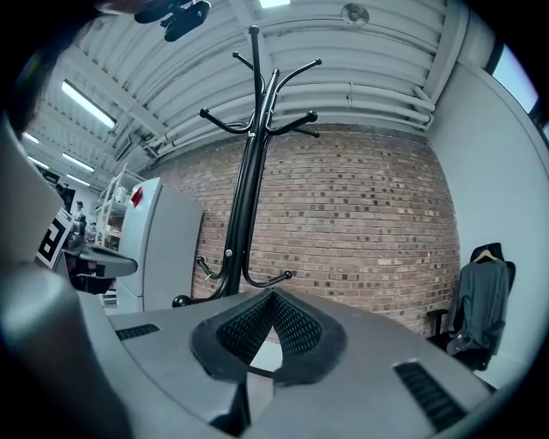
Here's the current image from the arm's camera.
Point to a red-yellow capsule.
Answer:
no red-yellow capsule visible
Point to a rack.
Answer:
(244,214)
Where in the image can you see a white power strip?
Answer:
not found
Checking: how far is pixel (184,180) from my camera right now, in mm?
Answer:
1455 millimeters
